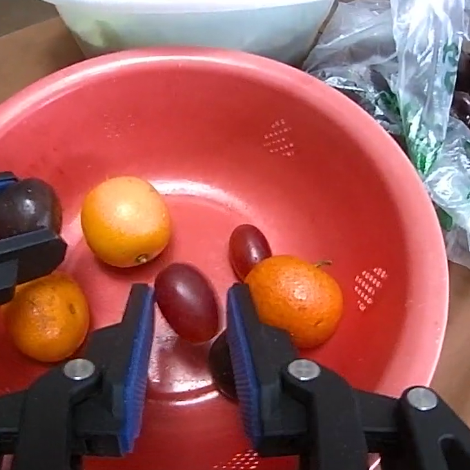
Prompt: Measured from the camera, is the red bowl at pixel (238, 139) farther or closer than the dark red oval fruit at pixel (185, 296)?
A: closer
B: farther
Response: B: farther

Prompt: Is the white bowl at pixel (278, 26) farther from the camera than the dark red oval fruit at pixel (185, 296)? Choose farther if so, closer if not.
A: farther
B: closer
Response: A: farther

Prompt: Where is the dark red oval fruit at pixel (185, 296) relative to the white bowl at pixel (278, 26) in the image, left or right?
A: left
B: right
Response: A: left

